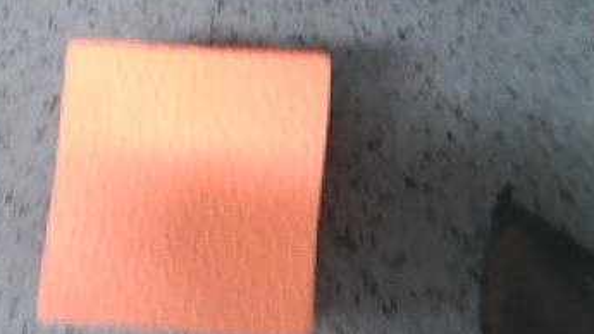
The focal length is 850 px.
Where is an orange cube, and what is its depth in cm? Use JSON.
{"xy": [183, 228], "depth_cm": 18.2}
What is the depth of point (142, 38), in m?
0.26
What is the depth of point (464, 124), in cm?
24.1
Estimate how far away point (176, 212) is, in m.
0.18
